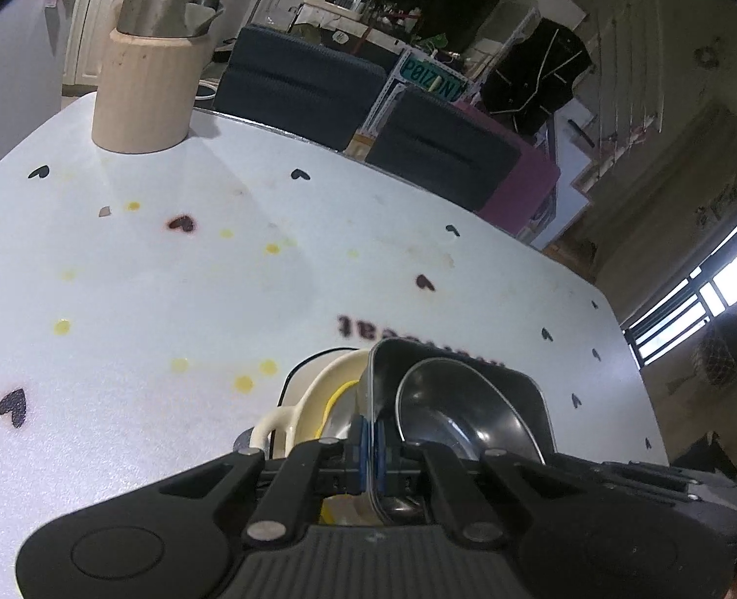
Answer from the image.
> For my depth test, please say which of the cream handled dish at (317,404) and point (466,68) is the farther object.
point (466,68)
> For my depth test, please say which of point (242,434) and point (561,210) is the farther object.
point (561,210)
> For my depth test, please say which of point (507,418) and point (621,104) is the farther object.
point (621,104)
